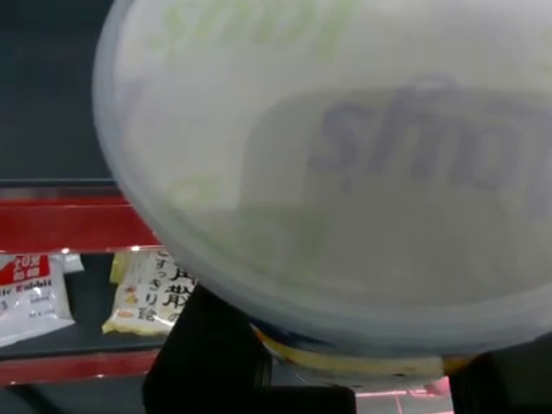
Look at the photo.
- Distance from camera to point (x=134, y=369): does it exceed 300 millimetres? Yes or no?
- Yes
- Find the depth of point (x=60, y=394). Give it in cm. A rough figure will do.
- Approximately 97 centimetres.
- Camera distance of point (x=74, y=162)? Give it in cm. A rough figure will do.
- I'd say 27 centimetres.
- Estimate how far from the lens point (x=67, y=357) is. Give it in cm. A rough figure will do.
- I'd estimate 62 centimetres.
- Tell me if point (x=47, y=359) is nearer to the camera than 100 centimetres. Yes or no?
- Yes
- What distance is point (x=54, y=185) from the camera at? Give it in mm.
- The camera is 261 millimetres from point (x=54, y=185).
